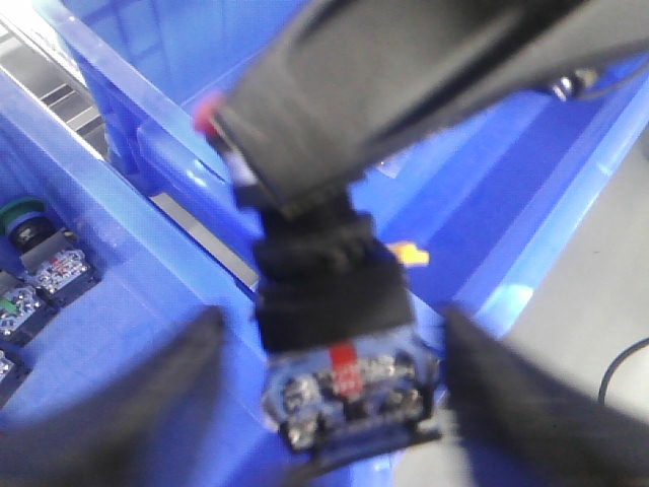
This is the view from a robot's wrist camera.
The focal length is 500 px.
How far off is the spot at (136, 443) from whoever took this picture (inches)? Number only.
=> 2.9
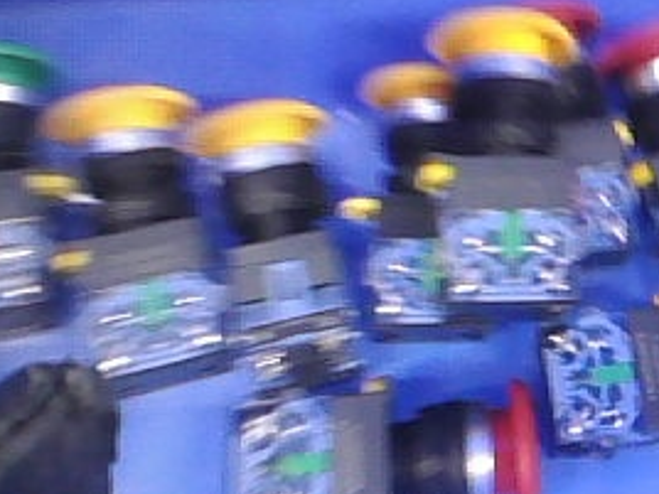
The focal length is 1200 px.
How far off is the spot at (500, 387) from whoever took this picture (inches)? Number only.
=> 13.3
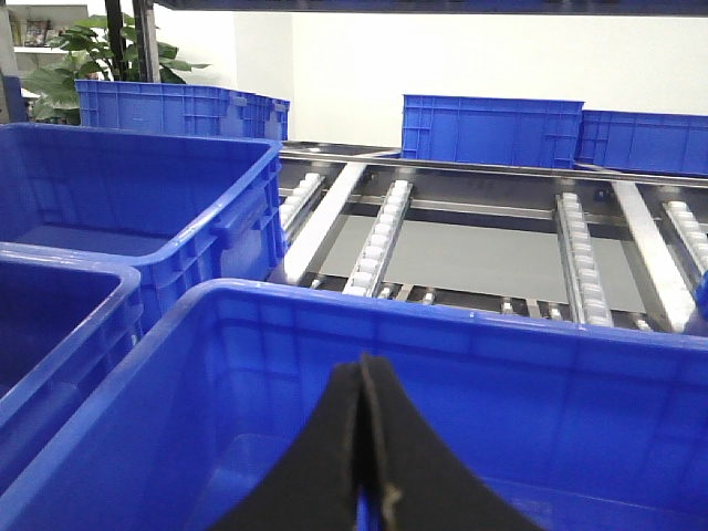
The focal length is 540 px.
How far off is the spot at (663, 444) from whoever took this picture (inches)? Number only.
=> 15.6
